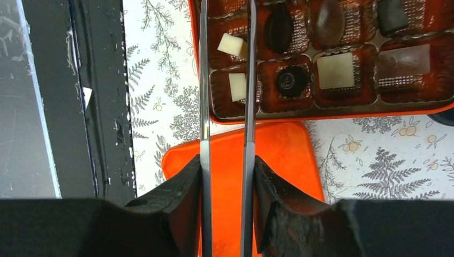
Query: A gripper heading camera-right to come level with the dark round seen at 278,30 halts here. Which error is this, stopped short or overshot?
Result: stopped short
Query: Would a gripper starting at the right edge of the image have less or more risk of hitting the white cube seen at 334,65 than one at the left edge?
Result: more
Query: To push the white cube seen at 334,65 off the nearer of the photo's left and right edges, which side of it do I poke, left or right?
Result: left
